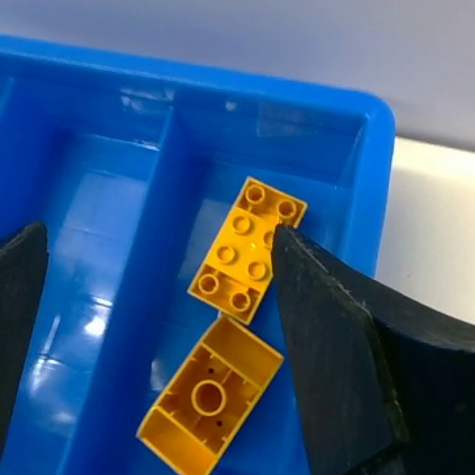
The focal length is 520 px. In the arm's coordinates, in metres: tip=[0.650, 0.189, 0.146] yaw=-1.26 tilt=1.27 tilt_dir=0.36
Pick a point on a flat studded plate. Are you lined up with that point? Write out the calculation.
Flat studded plate: pixel (247, 249)
Spot straight below the gripper: (201, 292)
Error right in the image ≈ 0.022 m
Error up in the image ≈ 0.019 m
Image right, in the arm's axes = (cos(yaw), sin(yaw)) = (cos(-1.26), sin(-1.26)) = (0.306, -0.952)
Image up, in the arm's axes = (-sin(yaw), cos(yaw)) = (0.952, 0.306)
Move = error right · image right + error up · image up = 0.022 · (0.306, -0.952) + 0.019 · (0.952, 0.306) = (0.025, -0.015) m
New position = tip + move = (0.650, 0.189) + (0.025, -0.015) = (0.675, 0.174) m
Distance to move = √(0.025² + (-0.015)²) = 0.029 m
Lined up (within 0.02 m)? 0.029 ≥ 0.02, so no
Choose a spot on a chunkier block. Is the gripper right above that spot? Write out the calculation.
Chunkier block: pixel (211, 401)
Spot straight below the gripper: (201, 292)
Error right in the image ≈ 0.005 m
Error up in the image ≈ -0.047 m
Image right, in the arm's axes = (cos(yaw), sin(yaw)) = (cos(-1.26), sin(-1.26)) = (0.306, -0.952)
Image up, in the arm's axes = (-sin(yaw), cos(yaw)) = (0.952, 0.306)
Move = error right · image right + error up · image up = 0.005 · (0.306, -0.952) + (-0.047) · (0.952, 0.306) = (-0.043, -0.019) m
New position = tip + move = (0.650, 0.189) + (-0.043, -0.019) = (0.607, 0.170) m
Distance to move = √((-0.043)² + (-0.019)²) = 0.047 m
Lined up (within 0.02 m)? 0.047 ≥ 0.02, so no
